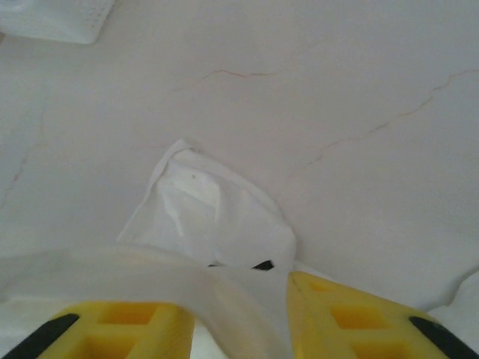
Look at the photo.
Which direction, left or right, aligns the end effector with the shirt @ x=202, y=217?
For the shirt @ x=202, y=217, it's left.

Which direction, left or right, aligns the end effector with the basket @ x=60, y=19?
For the basket @ x=60, y=19, it's left.

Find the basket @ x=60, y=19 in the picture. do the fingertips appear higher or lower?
The fingertips are lower in the picture.

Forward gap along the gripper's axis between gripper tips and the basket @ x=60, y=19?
That'd be 32.1 centimetres.

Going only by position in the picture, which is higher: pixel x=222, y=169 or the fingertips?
Pixel x=222, y=169 is higher in the picture.

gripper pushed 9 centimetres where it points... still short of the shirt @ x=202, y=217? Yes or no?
Yes.

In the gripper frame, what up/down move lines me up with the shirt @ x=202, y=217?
The gripper's vertical error to the shirt @ x=202, y=217, expressed in its own frame, is 9.0 centimetres down.

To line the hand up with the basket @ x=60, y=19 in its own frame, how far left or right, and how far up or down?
Go 21.4 centimetres to the left and 8.7 centimetres up.

